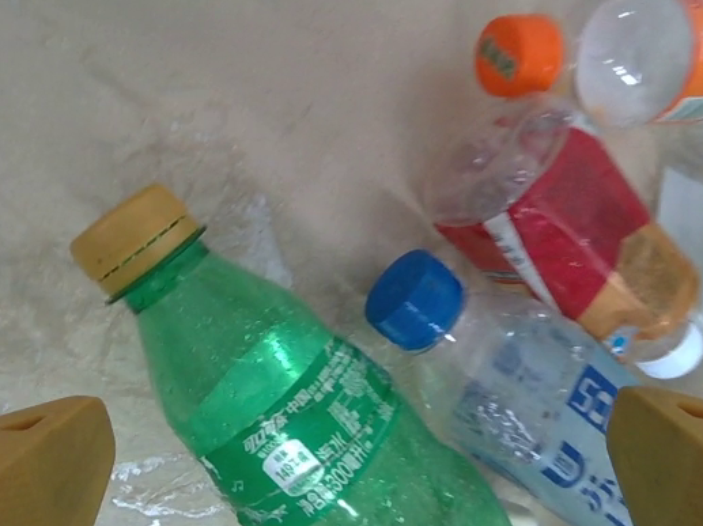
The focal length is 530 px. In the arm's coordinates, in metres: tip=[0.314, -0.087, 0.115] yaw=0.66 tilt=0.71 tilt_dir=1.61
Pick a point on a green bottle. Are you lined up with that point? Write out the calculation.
Green bottle: at (303, 432)
Where the gripper would land if lowered straight down: (286, 380)
Error right in the image ≈ 0.004 m
Error up in the image ≈ -0.013 m
Image right, in the arm's axes = (cos(yaw), sin(yaw)) = (cos(0.66), sin(0.66)) = (0.790, 0.613)
Image up, in the arm's axes = (-sin(yaw), cos(yaw)) = (-0.613, 0.790)
Move = error right · image right + error up · image up = 0.004 · (0.790, 0.613) + (-0.013) · (-0.613, 0.790) = (0.011, -0.008) m
Goal = tip + move = (0.314, -0.087) + (0.011, -0.008) = (0.325, -0.095) m
Distance to move = √(0.011² + (-0.008)²) = 0.014 m
Lined up (within 0.02 m)? 0.014 < 0.02, so yes
